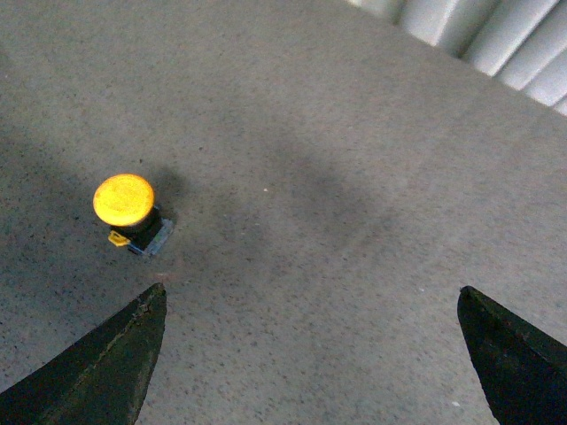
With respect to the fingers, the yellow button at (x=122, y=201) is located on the left.
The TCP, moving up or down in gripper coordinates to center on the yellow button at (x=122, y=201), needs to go 2.9 centimetres down.
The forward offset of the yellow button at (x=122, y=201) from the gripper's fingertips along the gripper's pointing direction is 11.3 centimetres.
